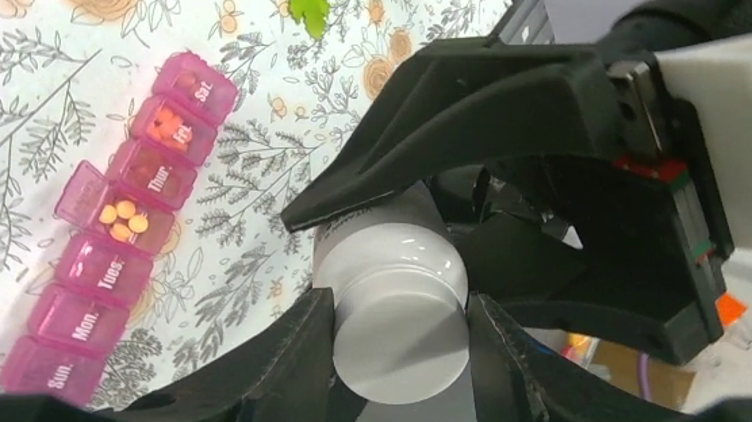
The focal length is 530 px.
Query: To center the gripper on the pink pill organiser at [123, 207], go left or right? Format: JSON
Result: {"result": "left"}
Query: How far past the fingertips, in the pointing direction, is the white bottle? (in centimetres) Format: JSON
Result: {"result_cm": 1.2}
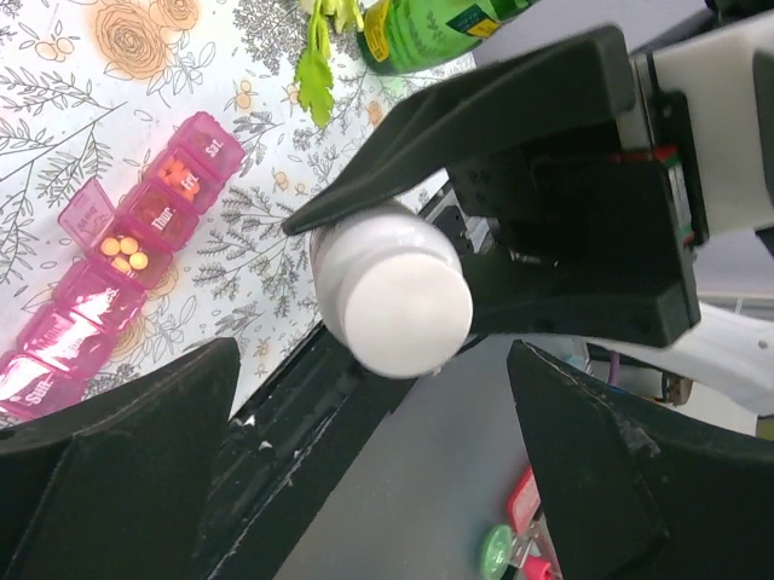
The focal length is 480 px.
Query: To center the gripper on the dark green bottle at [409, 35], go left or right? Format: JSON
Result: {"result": "right"}
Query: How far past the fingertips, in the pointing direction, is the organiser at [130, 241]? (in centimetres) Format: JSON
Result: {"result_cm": 12.1}
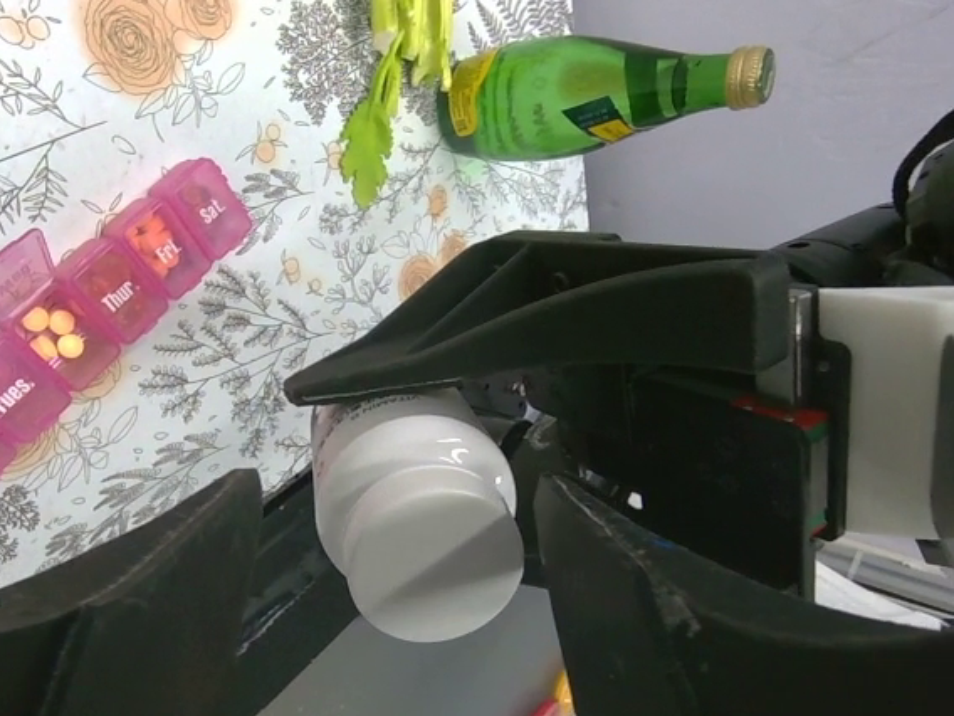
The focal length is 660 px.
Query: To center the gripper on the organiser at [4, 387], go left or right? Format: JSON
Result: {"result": "left"}
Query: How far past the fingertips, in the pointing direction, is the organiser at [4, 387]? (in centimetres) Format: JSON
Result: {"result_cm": 8.1}
